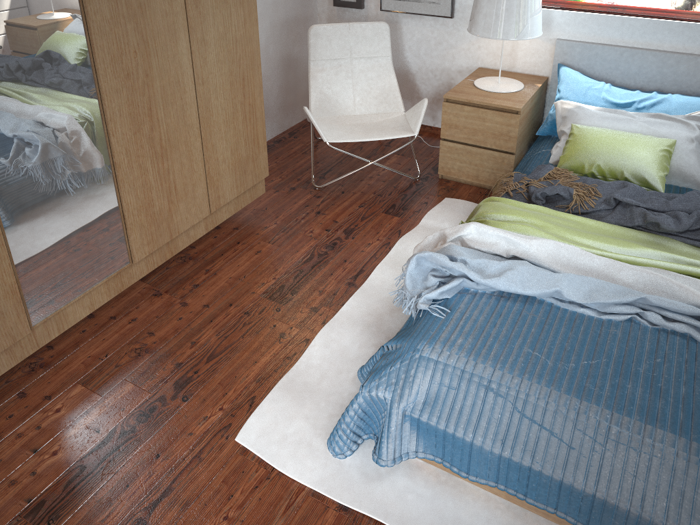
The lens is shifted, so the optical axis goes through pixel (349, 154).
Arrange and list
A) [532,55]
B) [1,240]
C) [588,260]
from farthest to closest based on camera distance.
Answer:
[532,55]
[588,260]
[1,240]

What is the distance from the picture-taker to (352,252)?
9.20ft

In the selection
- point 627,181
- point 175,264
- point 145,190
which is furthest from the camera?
point 175,264

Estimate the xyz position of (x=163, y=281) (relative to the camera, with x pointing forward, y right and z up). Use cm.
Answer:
(261, -82, -56)

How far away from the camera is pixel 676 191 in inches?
106

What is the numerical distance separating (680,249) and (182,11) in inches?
80.8

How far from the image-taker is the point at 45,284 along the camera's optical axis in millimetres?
2020

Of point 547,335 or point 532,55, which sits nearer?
point 547,335

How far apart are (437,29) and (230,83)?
168 cm

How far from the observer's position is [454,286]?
2.02m

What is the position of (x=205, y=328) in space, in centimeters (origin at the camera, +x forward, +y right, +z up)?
(234, -57, -68)

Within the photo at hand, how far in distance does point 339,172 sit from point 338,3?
123 centimetres

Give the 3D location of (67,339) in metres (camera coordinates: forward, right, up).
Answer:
(2.29, -1.08, -0.71)

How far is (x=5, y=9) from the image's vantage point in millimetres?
1711

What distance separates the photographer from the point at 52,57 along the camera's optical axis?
1.87m

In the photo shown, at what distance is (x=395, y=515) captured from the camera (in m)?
1.63

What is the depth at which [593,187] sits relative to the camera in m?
2.52

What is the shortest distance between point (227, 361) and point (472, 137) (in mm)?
1779

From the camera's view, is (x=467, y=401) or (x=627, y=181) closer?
(x=467, y=401)

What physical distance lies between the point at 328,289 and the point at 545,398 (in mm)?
1111

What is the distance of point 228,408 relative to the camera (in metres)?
1.98

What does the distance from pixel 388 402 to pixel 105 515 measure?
2.76 ft

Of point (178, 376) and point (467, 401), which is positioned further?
point (178, 376)
